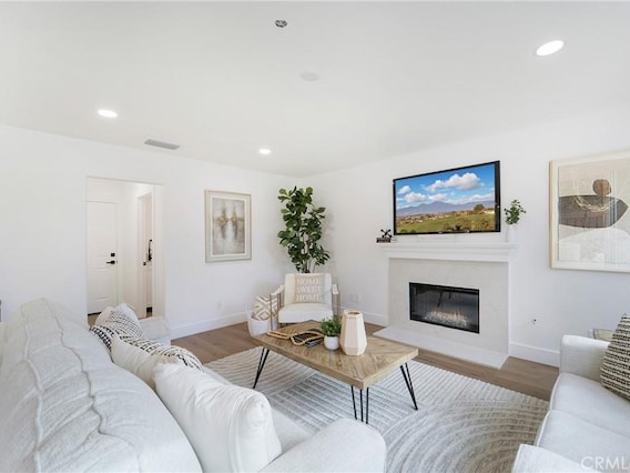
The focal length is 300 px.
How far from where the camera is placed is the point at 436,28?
1.59 m

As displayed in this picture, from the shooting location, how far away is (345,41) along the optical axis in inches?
67.5

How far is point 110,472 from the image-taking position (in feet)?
2.09

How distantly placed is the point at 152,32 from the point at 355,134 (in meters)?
2.05

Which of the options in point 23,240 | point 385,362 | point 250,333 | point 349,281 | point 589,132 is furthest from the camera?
point 349,281

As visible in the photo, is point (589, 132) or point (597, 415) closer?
point (597, 415)

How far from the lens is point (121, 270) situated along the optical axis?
562 centimetres

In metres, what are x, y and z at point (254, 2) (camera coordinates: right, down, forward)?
(-0.28, -1.11, 1.45)

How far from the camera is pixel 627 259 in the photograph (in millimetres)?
2431

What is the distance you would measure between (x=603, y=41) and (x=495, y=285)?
2.33 metres

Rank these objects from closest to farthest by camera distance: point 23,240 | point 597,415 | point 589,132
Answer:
1. point 597,415
2. point 589,132
3. point 23,240

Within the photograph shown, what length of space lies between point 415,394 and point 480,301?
1.54 meters

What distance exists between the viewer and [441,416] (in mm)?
2073

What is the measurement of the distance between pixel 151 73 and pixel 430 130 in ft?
8.29

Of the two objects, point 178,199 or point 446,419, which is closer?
point 446,419

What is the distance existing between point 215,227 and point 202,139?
141 cm

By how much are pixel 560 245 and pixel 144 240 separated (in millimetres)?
5919

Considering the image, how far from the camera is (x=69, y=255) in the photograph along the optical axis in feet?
11.0

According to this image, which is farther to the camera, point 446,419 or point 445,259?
point 445,259

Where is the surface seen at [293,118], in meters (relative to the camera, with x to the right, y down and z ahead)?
(-0.19, -1.09, 2.80)

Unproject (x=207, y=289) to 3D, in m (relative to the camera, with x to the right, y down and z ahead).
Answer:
(-1.50, 0.75, 4.36)

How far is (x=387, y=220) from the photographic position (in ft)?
14.0

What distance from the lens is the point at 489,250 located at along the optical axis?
3.20 m
